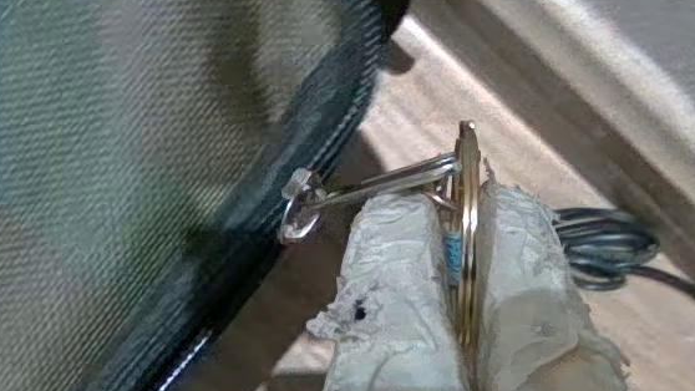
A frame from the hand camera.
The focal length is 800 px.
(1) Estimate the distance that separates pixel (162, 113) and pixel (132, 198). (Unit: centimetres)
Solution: Around 1.4 cm
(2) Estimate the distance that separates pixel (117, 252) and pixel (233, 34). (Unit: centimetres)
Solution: Around 4.0 cm
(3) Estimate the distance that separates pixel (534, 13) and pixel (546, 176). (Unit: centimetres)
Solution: Around 7.2 cm
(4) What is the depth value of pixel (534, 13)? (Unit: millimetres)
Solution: Around 256 mm
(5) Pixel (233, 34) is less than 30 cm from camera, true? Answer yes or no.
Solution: Yes
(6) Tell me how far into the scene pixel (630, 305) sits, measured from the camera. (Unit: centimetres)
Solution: Around 30.9 cm
